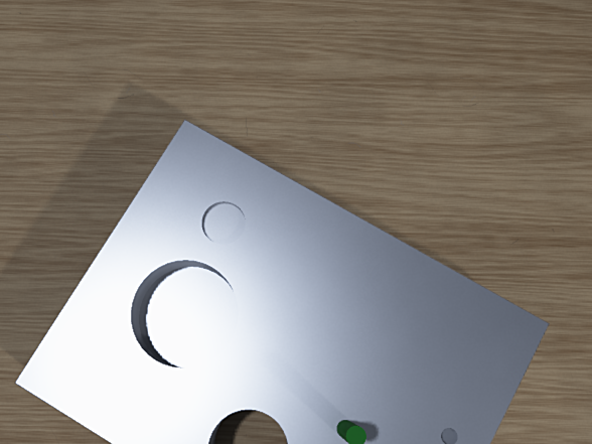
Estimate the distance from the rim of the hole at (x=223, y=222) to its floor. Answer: 0.004 meters
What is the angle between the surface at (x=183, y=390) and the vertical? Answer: 90°
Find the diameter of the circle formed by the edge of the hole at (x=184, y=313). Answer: 0.041 meters
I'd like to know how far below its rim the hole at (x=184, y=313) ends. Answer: 0.019 meters
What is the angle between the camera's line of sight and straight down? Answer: 12°
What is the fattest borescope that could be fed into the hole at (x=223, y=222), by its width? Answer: 0.017 meters
